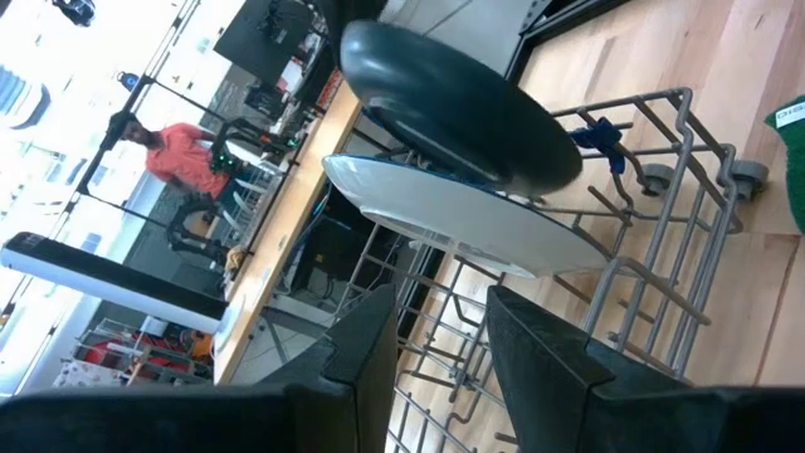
To get my fingers lined up with the white plate at [466, 220], which way and how far do I move sideways?
Right: 2.2 cm.
How far into the scene is the white plate at [466, 220], counting from the camera?
22.1 cm.
